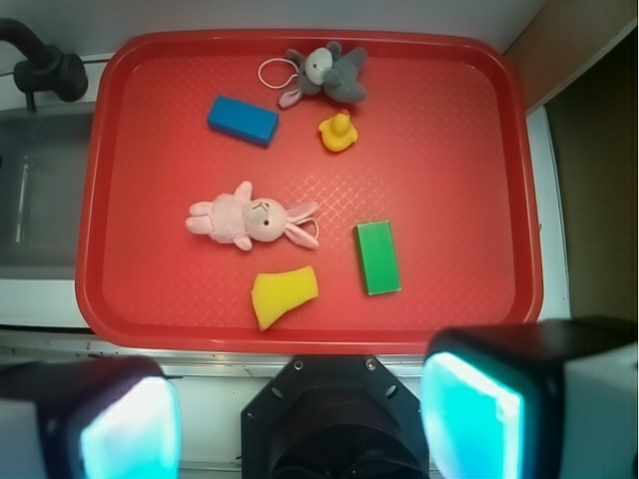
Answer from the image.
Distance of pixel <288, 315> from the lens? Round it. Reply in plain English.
About 28cm.
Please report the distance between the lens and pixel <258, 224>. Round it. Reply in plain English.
It's 26cm away.
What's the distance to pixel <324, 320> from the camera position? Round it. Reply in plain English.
It's 28cm away.
